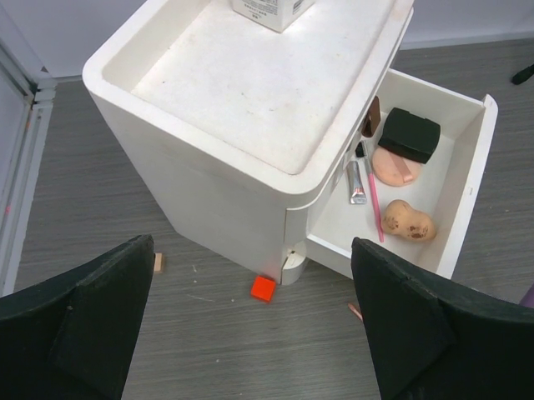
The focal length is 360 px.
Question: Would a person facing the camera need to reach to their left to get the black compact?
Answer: yes

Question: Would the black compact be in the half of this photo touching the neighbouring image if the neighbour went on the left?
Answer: no

